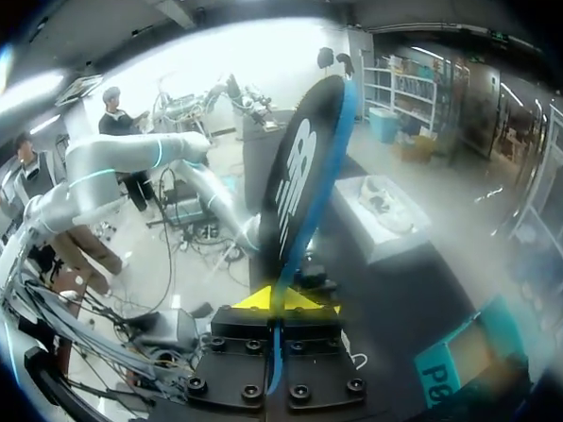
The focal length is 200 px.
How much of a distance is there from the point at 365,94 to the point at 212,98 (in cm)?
442.5

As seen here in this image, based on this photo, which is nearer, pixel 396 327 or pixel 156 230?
pixel 396 327

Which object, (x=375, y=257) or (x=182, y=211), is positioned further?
(x=182, y=211)

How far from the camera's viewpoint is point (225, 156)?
342.8cm

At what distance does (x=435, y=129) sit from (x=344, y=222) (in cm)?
312.8

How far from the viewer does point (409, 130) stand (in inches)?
117.79

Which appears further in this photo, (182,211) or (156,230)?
(156,230)

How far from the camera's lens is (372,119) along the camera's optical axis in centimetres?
335.2

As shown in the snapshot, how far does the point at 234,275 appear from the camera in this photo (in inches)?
59.73

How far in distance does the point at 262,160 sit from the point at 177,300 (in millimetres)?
1279

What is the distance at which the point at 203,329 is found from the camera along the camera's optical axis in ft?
3.409

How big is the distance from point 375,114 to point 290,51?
2.252 meters

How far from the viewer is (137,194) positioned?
2054mm

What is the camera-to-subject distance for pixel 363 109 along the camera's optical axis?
172.02 inches

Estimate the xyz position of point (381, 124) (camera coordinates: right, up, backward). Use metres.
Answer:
(1.850, 1.621, -3.122)

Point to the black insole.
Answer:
(302, 188)

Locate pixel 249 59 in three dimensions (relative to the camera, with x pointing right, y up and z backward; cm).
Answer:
(-63.8, 311.5, -317.4)

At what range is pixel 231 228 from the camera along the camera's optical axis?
61.8 centimetres
